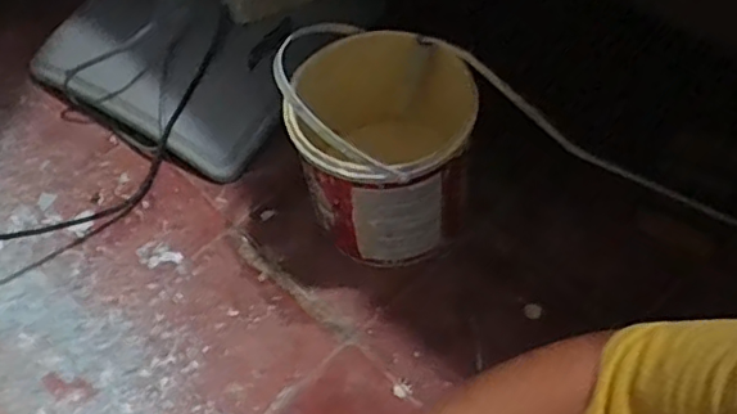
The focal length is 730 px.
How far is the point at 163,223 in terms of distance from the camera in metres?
0.85

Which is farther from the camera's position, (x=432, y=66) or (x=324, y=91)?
(x=324, y=91)

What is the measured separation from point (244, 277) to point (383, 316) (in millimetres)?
160

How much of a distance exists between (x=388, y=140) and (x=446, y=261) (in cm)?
17.2

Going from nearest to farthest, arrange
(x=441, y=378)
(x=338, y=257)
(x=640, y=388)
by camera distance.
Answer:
(x=640, y=388) < (x=441, y=378) < (x=338, y=257)

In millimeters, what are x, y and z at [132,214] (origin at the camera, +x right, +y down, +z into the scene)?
(-277, 8, 858)

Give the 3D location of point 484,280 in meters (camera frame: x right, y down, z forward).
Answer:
(0.126, 0.080, 0.790)

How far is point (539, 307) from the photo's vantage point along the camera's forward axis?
0.76 m

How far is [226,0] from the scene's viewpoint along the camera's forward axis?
923 mm

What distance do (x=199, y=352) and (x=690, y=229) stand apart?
0.52 meters

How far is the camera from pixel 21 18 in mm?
1076

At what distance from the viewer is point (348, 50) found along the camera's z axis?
77.9 cm

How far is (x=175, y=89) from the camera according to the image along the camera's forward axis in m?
0.88

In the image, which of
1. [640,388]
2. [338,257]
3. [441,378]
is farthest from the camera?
[338,257]

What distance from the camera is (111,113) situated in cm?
90.0

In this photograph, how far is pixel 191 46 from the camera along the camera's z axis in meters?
0.90

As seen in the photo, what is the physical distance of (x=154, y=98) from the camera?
0.89 metres

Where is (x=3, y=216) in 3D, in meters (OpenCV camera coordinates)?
(-0.437, 0.012, 0.875)

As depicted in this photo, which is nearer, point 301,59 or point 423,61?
point 423,61

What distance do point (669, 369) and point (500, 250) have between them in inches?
17.21

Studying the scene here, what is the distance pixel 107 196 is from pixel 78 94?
14.2 cm

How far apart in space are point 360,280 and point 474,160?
18.3 centimetres

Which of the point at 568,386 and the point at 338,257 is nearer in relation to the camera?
the point at 568,386
